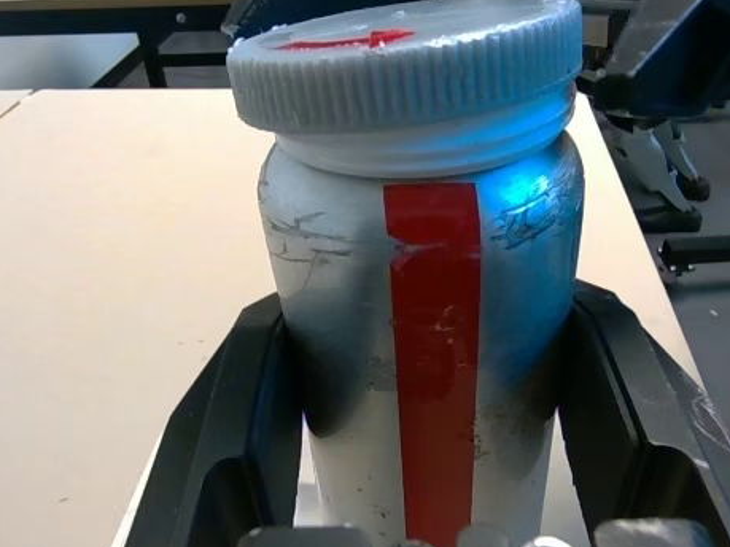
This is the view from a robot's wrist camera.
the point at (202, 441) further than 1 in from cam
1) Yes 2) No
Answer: 1)
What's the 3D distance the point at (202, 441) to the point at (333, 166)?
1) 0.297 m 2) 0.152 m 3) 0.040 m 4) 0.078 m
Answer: 3)
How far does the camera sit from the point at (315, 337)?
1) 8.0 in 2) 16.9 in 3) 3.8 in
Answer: 3)
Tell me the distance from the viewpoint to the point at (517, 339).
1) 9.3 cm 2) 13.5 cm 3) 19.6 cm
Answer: 1)
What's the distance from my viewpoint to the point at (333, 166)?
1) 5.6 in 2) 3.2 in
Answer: 2)
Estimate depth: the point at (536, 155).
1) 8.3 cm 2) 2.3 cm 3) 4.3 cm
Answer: 1)
